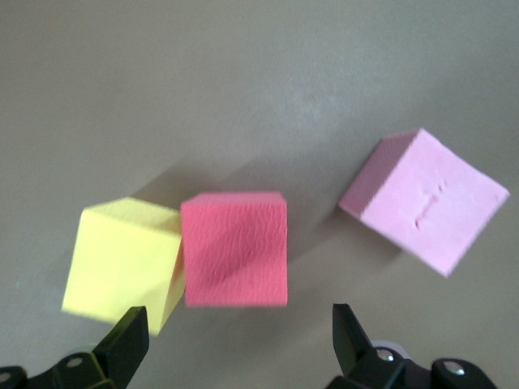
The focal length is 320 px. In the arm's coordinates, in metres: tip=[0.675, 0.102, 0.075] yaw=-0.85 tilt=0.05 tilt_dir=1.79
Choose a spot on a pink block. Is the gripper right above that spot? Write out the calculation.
Pink block: at (417, 194)
Going straight down, the gripper lands at: (243, 295)
Offset right in the image ≈ 0.098 m
Offset up in the image ≈ 0.058 m
Image right, in the arm's axes = (cos(yaw), sin(yaw)) = (cos(-0.85), sin(-0.85)) = (0.660, -0.751)
Image up, in the arm's axes = (-sin(yaw), cos(yaw)) = (0.751, 0.660)
Move = offset right × image right + offset up × image up = 0.098 × (0.660, -0.751) + 0.058 × (0.751, 0.660) = (0.108, -0.035) m
Goal = tip + move = (0.675, 0.102) + (0.108, -0.035) = (0.783, 0.067) m
Distance to move = √(0.108² + (-0.035)²) = 0.114 m
Lined up (within 0.02 m)? 0.114 ≥ 0.02, so no
